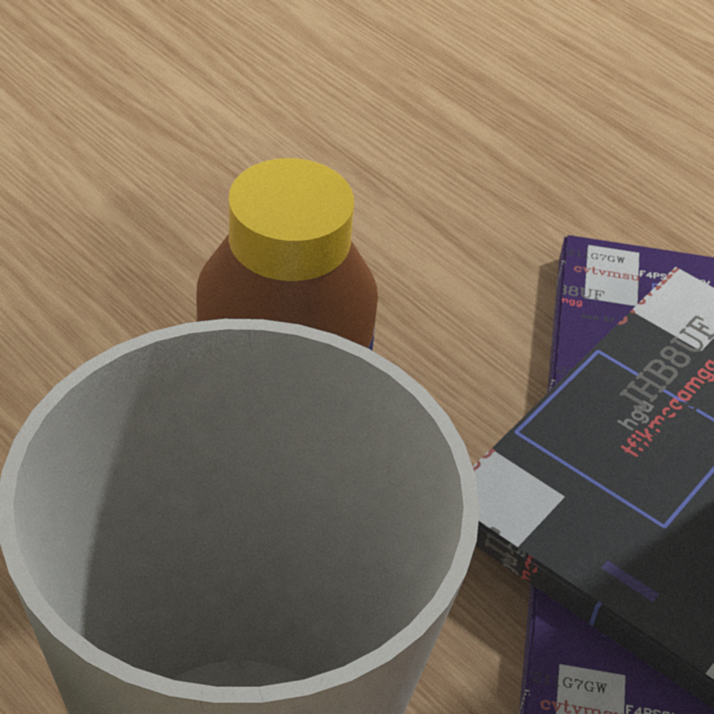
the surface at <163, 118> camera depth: 527 mm
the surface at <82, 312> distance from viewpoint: 459 mm
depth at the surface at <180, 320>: 459 mm
